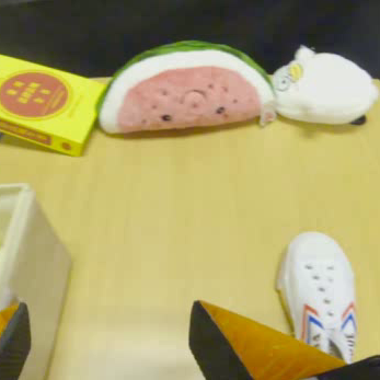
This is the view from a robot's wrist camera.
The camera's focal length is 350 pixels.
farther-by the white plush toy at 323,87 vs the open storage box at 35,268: 24 cm
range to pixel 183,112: 56 cm
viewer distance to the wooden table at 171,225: 46 cm
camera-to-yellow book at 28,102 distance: 53 cm
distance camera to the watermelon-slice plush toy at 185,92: 53 cm
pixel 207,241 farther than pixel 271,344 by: 33 cm
